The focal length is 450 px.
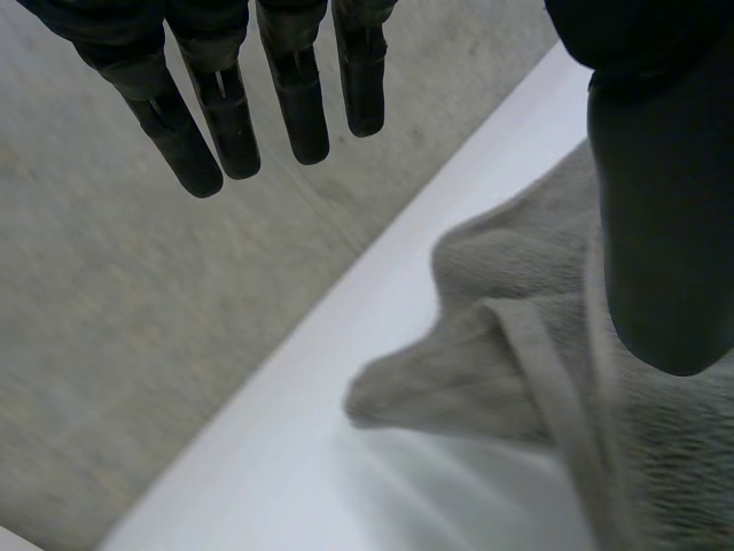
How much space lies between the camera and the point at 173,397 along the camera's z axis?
2.000ft

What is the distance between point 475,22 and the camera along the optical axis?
80.2 centimetres

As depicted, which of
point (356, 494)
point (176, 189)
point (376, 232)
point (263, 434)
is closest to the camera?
point (356, 494)

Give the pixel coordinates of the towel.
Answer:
(515,369)

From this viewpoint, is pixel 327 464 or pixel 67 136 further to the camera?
pixel 67 136

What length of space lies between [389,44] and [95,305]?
1.932 ft

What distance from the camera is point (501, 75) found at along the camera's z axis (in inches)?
32.64

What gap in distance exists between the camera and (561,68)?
2.509 feet

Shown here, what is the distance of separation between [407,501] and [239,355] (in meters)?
0.41

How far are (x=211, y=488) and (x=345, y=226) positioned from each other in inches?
15.98

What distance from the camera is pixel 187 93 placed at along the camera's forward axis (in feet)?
1.98

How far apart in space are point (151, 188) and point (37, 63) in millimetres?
187

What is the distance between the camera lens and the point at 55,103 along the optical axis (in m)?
0.54

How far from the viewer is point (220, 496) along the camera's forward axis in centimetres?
44.2

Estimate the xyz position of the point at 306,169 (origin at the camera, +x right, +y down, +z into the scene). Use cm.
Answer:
(-9.2, -16.6, 67.9)

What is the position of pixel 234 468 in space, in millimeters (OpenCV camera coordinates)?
(-140, 198, 468)

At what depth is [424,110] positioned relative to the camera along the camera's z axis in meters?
0.76

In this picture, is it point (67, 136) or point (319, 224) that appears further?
point (319, 224)
